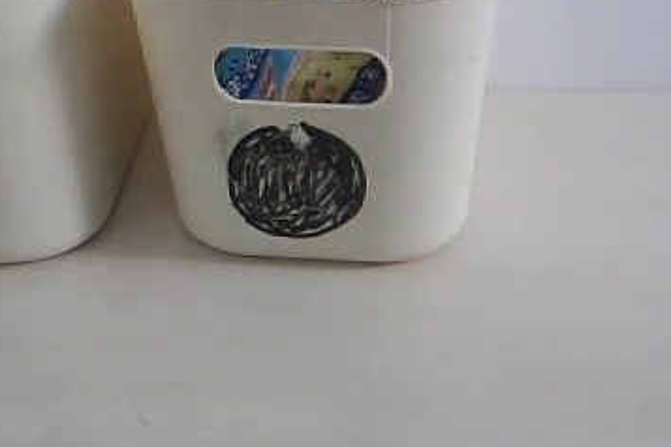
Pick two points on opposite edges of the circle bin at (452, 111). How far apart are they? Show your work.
Actual span: about 15.8 cm
Opposite edges: (149, 74), (485, 74)
Span in the image = 485 - 149 = 336 px
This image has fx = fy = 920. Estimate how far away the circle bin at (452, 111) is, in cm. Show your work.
Depth = focal length * actual span / span in the image = 920 * 15.8 / 336 = 43.3 cm
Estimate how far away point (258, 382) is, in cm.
40.1
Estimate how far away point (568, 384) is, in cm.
39.9
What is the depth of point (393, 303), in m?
0.449
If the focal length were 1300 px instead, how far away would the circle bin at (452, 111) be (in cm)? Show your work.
Depth = focal length * actual span / span in the image = 1300 * 15.8 / 336 = 61.1 cm
